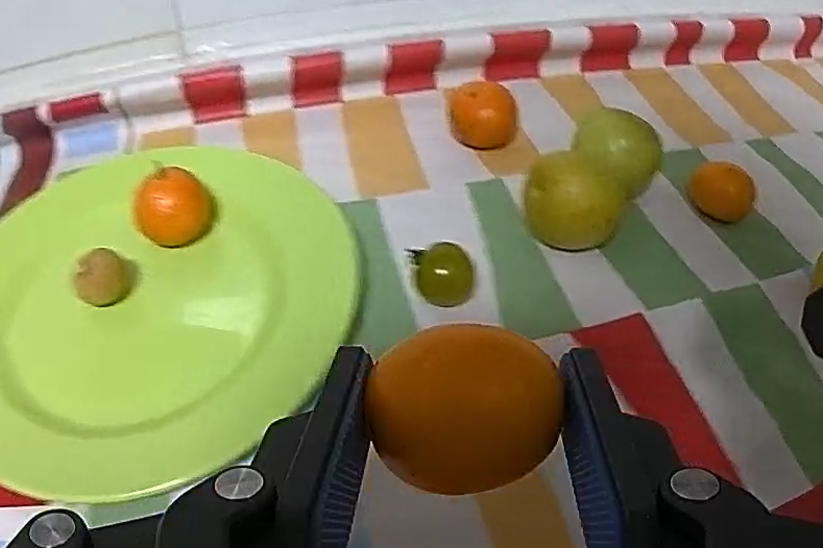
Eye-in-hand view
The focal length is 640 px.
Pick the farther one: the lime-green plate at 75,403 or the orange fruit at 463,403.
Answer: lime-green plate
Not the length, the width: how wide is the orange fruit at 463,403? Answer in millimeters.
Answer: 34
